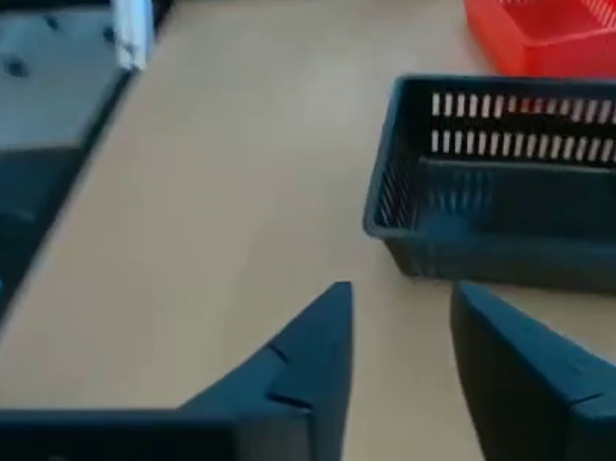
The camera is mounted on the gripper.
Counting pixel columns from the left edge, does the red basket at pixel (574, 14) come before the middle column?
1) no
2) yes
1)
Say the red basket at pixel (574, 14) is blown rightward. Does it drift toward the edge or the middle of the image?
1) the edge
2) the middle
1)
